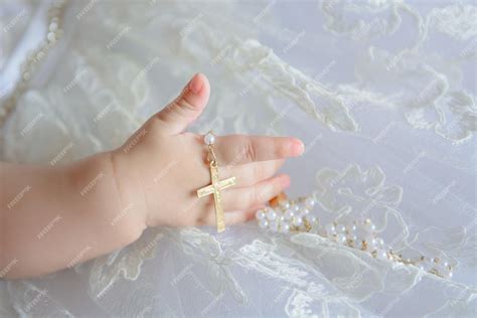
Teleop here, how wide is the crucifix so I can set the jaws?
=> Something like 0.7 inches.
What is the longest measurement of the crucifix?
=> It comes to about 1.8 inches.
